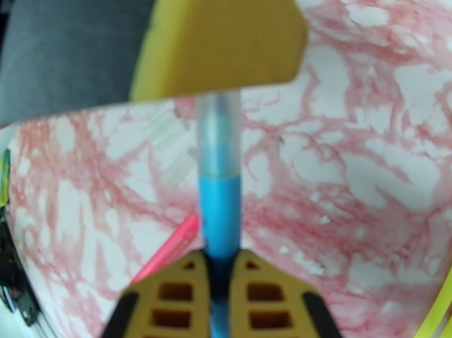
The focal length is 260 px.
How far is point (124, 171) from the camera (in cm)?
25.7
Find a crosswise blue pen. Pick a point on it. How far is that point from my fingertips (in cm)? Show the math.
Where the fingertips would meet: at (230, 268), depth ~ 9.0 cm
Crosswise blue pen: at (218, 108), depth ~ 8.4 cm
Forward = object depth - fingertip depth = 8.4 - 9.0 = -0.6 cm
Right of the fingertips ~ -0.4 cm
Down from the fingertips ~ -5.8 cm
Distance = sqrt(forward**2 + right**2 + down**2) = sqrt((-0.6)**2 + (-0.4)**2 + (-5.8)**2) = 5.8 cm
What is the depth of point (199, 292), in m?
0.06
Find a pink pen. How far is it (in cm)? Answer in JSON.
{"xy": [185, 234], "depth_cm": 19.5}
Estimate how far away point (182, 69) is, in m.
0.04
